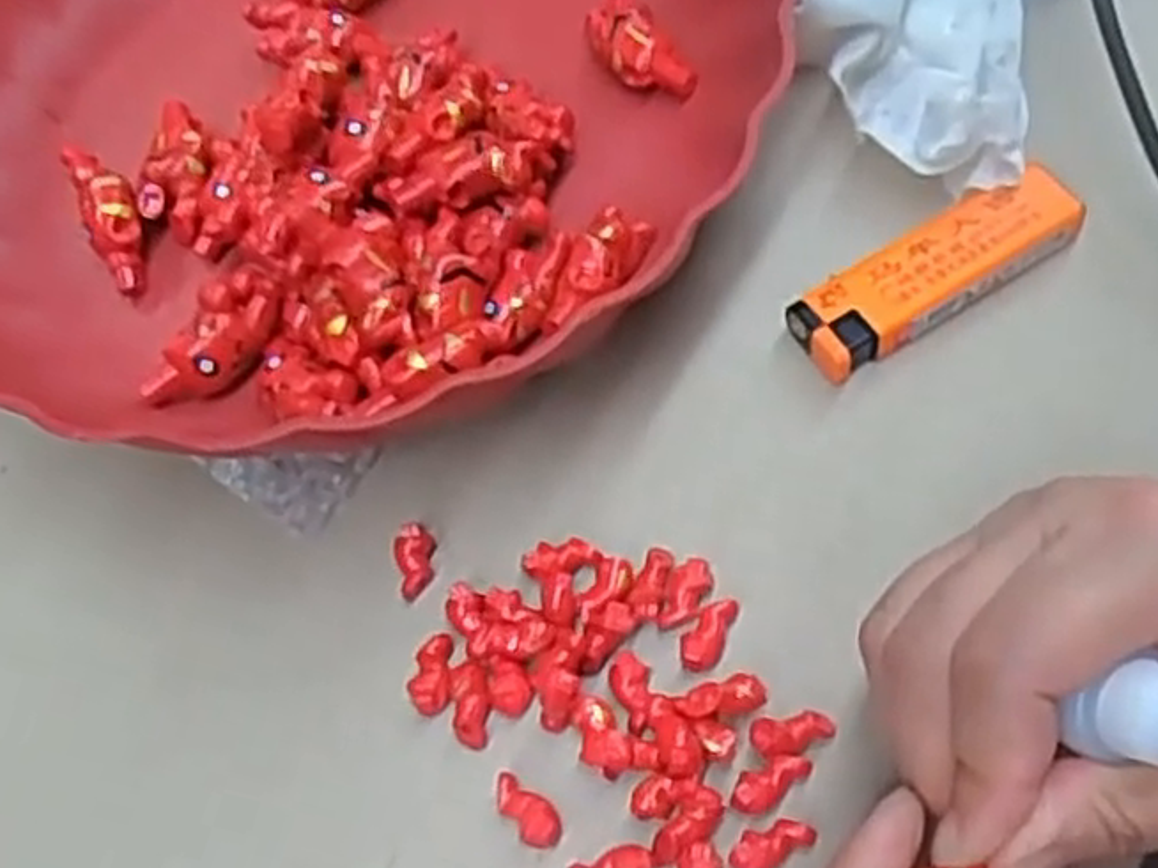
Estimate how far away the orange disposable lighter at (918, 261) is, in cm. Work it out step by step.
Opposite edges: (804, 349), (1068, 189)
True size ~ 7.9 cm
Size in the image = sqrt((1068 - 804)**2 + (349 - 189)**2) = 309 px
Focal length ~ 1270 px
Distance from the camera = focal length * true size / size in the image = 1270 * 7.9 / 309 = 32.5 cm
